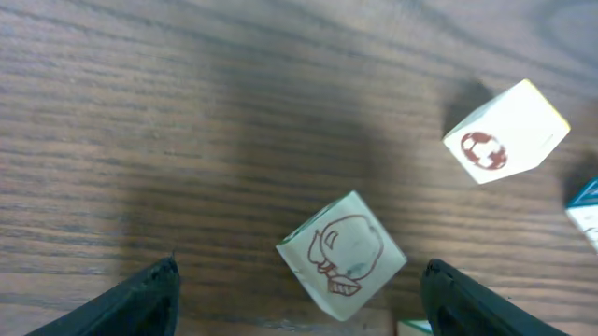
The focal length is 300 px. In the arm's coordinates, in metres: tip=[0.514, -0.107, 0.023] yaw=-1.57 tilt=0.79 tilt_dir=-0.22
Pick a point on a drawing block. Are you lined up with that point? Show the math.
Drawing block: pixel (582, 206)
Where the gripper would land if lowered vertically: (298, 275)
Offset right in the image ≈ 0.149 m
Offset up in the image ≈ 0.032 m
Image right, in the arm's axes = (cos(yaw), sin(yaw)) = (cos(-1.57), sin(-1.57)) = (0.001, -1.000)
Image up, in the arm's axes = (-sin(yaw), cos(yaw)) = (1.000, 0.001)
Move = offset right * image right + offset up * image up = 0.149 * (0.001, -1.000) + 0.032 * (1.000, 0.001) = (0.032, -0.149) m
New position = tip + move = (0.514, -0.107) + (0.032, -0.149) = (0.546, -0.256) m
Length of the move = sqrt(0.032^2 + (-0.149)^2) = 0.152 m
Lined up (within 0.02 m)? 0.152 >= 0.02, so no
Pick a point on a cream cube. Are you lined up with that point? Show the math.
Cream cube: pixel (507, 135)
Where the gripper would land if lowered vertically: (298, 275)
Offset right in the image ≈ 0.089 m
Offset up in the image ≈ 0.056 m
Image right, in the arm's axes = (cos(yaw), sin(yaw)) = (cos(-1.57), sin(-1.57)) = (0.001, -1.000)
Image up, in the arm's axes = (-sin(yaw), cos(yaw)) = (1.000, 0.001)
Move = offset right * image right + offset up * image up = 0.089 * (0.001, -1.000) + 0.056 * (1.000, 0.001) = (0.056, -0.089) m
New position = tip + move = (0.514, -0.107) + (0.056, -0.089) = (0.570, -0.196) m
Length of the move = sqrt(0.056^2 + (-0.089)^2) = 0.105 m
Lined up (within 0.02 m)? 0.105 >= 0.02, so no
